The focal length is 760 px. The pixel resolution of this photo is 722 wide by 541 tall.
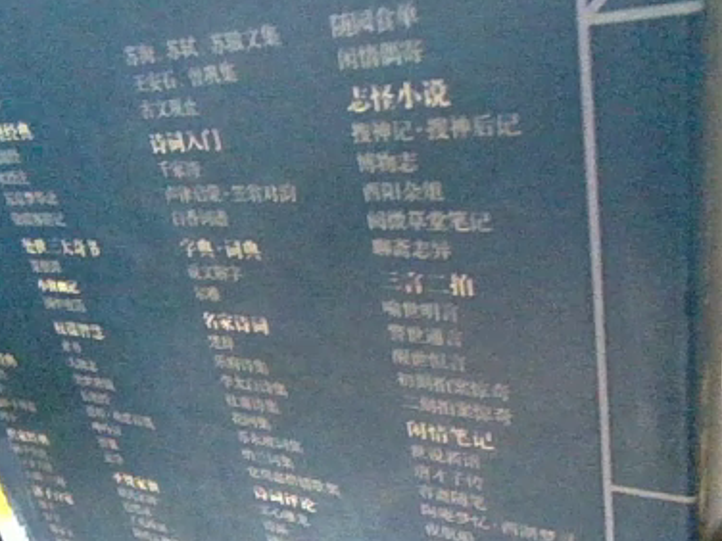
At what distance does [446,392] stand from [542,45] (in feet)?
0.134

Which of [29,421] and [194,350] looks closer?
[194,350]

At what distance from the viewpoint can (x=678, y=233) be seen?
2.71 inches

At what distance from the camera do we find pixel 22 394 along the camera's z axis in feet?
0.440

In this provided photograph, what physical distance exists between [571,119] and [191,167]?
0.045m

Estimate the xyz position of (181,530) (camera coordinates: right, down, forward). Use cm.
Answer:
(-3.1, 4.5, 12.9)

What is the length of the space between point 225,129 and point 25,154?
3.7cm

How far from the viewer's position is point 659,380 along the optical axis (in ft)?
0.248

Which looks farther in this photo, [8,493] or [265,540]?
[8,493]

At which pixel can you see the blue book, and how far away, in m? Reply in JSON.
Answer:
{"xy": [313, 338], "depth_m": 0.093}

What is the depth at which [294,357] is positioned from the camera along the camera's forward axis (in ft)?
0.316

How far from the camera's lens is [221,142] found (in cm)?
8.7

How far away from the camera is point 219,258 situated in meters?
0.095

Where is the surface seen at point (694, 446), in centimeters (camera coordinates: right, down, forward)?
(3.4, 1.8, 7.8)

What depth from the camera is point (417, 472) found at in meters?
0.097

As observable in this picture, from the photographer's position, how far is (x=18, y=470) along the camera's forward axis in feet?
0.488

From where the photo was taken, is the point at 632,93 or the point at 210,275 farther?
the point at 210,275
